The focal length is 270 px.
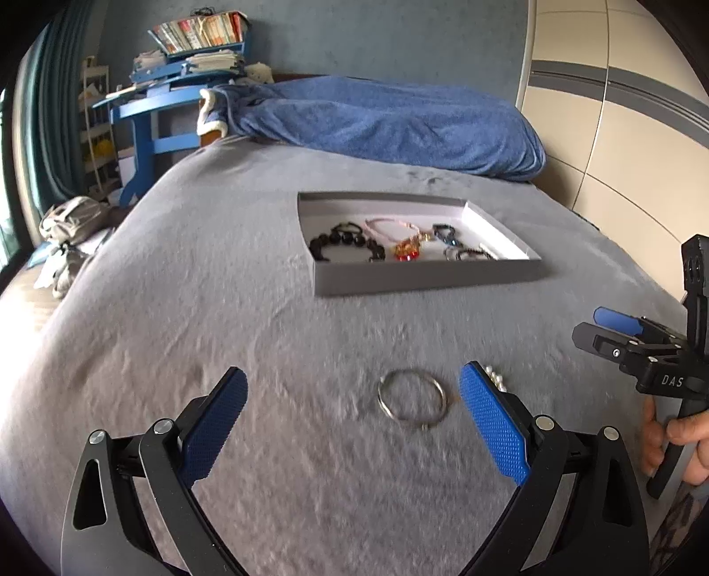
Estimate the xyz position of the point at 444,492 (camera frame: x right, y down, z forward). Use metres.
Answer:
(0.052, 0.115, 0.120)

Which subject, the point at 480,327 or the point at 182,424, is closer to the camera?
the point at 182,424

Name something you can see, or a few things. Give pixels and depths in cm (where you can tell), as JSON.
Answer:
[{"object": "blue desk", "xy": [149, 107]}, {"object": "wardrobe", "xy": [620, 133]}, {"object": "red-gold charm", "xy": [407, 252], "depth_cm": 29.9}, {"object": "silver bangle", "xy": [412, 398]}, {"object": "blue blanket", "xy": [390, 124], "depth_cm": 84.4}, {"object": "grey tray", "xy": [425, 277], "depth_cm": 25.7}]

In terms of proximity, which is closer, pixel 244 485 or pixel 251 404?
pixel 244 485

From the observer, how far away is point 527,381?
0.189 meters

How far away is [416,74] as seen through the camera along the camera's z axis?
1322 mm

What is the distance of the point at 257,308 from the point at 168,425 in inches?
6.53

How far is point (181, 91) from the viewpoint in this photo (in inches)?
33.17

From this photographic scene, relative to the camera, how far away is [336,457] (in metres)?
0.136

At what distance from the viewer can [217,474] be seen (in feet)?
0.370

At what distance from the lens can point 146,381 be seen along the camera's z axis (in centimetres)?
14.4

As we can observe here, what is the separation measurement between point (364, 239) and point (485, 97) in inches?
48.90

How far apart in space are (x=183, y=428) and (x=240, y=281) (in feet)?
0.650

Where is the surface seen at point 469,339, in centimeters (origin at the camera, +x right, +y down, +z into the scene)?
(10.1, 4.1, 22.4)

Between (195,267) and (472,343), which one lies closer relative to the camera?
(472,343)

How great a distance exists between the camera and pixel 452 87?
1004 mm

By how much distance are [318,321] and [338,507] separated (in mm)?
145

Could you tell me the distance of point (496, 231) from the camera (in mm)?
379
